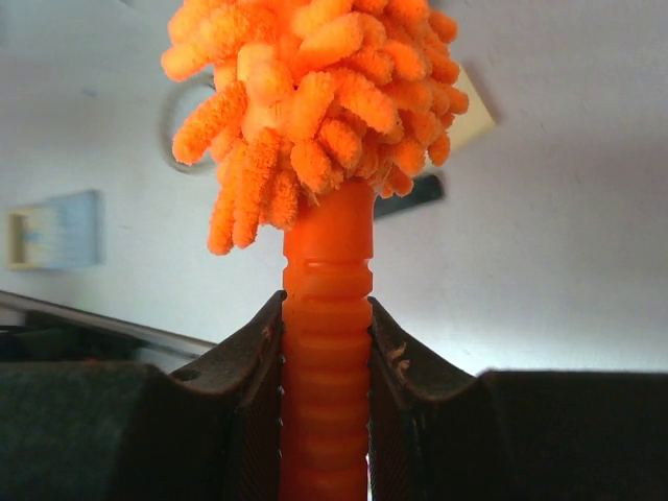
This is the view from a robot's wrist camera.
distance from camera to pixel (x=648, y=60)? Use a full sentence.
Answer:
The estimated depth of pixel (x=648, y=60) from the camera is 25.0 centimeters.
distance from camera to pixel (x=232, y=30)? Use a full sentence.
Answer:
The estimated depth of pixel (x=232, y=30) from the camera is 9.1 centimeters.
distance from camera to pixel (x=437, y=456)? Use a full sentence.
Answer:
The estimated depth of pixel (x=437, y=456) from the camera is 5.3 centimeters.
distance from camera to pixel (x=341, y=353)? Use a full sentence.
Answer:
The estimated depth of pixel (x=341, y=353) from the camera is 10.5 centimeters.
distance from camera to pixel (x=501, y=261)? Use a full sentence.
Answer:
The estimated depth of pixel (x=501, y=261) from the camera is 28.4 centimeters.
distance from camera to pixel (x=634, y=165)? Use a full sentence.
Answer:
The estimated depth of pixel (x=634, y=165) from the camera is 25.3 centimeters.
